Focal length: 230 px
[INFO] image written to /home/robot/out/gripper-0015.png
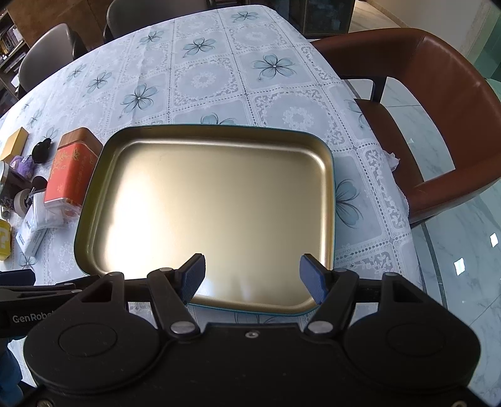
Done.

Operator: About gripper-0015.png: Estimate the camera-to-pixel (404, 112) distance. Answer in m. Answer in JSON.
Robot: {"estimate_m": 1.248}
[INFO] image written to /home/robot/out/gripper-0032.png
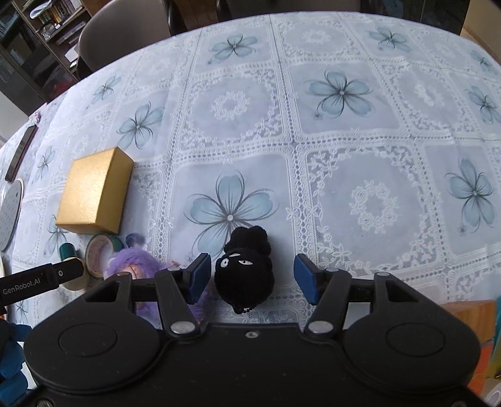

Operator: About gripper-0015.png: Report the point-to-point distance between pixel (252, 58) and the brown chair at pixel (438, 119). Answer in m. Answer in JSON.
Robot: {"estimate_m": 0.562}
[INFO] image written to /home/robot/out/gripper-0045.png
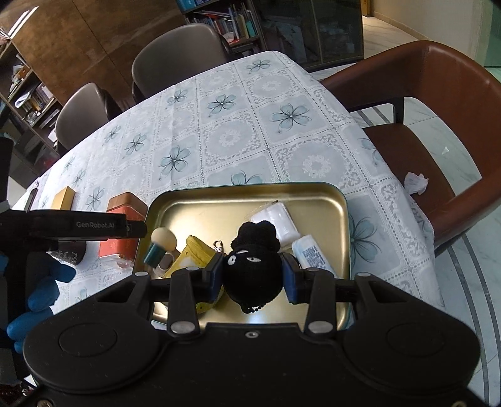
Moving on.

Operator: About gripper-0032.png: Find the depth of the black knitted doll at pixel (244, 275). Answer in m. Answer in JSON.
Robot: {"estimate_m": 0.144}
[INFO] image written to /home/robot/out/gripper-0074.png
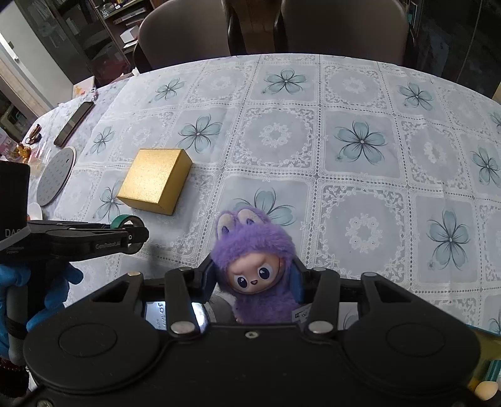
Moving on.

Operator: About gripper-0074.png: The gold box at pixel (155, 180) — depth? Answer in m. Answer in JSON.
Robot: {"estimate_m": 0.287}
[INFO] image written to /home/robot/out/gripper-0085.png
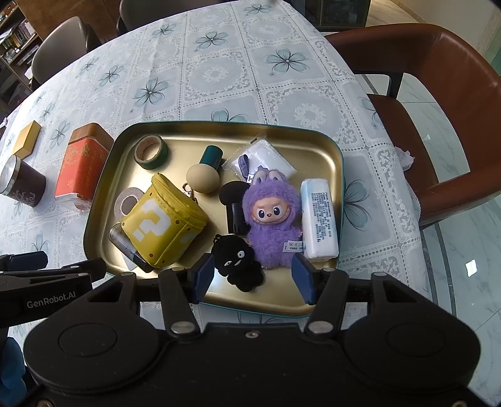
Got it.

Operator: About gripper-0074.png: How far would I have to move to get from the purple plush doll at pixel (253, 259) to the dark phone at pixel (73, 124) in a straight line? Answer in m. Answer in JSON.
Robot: {"estimate_m": 0.664}
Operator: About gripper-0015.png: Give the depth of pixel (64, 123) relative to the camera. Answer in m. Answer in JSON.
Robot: {"estimate_m": 0.359}
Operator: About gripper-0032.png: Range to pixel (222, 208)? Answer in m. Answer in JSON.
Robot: {"estimate_m": 0.201}
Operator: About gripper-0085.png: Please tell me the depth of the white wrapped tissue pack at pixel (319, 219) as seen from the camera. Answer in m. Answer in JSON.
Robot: {"estimate_m": 0.202}
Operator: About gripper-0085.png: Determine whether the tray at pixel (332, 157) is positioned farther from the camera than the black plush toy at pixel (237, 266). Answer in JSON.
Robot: {"estimate": true}
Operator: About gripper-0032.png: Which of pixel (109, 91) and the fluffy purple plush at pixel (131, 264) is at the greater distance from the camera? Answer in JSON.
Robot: {"estimate": "pixel (109, 91)"}
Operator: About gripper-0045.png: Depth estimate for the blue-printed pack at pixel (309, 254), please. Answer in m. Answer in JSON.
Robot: {"estimate_m": 0.239}
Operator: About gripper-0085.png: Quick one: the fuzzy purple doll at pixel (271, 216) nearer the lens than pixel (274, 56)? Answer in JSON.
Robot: {"estimate": true}
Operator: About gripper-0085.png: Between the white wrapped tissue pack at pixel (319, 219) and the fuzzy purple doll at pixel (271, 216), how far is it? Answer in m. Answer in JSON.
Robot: {"estimate_m": 0.043}
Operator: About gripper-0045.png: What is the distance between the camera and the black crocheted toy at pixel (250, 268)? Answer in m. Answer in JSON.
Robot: {"estimate_m": 0.121}
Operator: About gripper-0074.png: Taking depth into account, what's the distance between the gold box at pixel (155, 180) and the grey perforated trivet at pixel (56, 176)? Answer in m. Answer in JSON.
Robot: {"estimate_m": 0.357}
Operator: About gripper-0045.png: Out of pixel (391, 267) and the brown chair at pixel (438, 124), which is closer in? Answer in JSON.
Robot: {"estimate": "pixel (391, 267)"}
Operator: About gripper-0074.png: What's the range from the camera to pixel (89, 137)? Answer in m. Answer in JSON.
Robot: {"estimate_m": 0.441}
